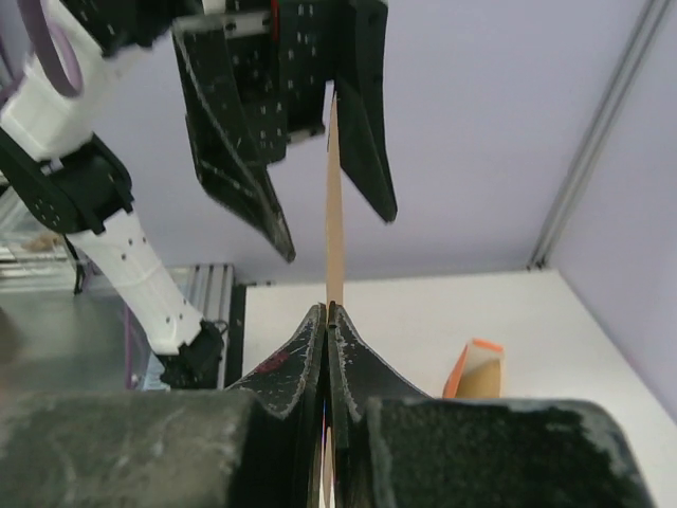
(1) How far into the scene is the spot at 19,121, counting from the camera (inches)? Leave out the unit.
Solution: 15.0
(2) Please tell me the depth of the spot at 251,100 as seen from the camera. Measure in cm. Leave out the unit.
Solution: 23.4
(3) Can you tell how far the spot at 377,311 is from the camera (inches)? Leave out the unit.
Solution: 32.7
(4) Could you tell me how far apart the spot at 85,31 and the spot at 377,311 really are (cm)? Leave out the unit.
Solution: 65.3
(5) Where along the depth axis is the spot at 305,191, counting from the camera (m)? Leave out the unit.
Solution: 0.817
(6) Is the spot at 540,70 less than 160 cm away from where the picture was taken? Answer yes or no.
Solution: yes
